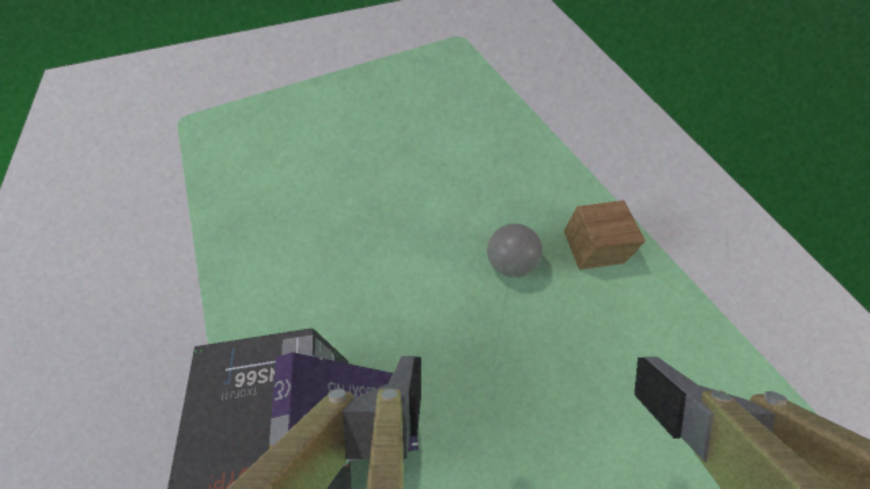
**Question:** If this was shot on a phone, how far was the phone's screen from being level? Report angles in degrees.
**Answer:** 30

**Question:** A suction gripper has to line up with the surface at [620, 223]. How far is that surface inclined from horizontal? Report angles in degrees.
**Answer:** 0

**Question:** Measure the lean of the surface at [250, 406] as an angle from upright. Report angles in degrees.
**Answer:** 90

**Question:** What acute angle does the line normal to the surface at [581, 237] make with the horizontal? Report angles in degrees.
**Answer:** 0

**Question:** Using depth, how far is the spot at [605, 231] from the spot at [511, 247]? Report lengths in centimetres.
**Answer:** 7

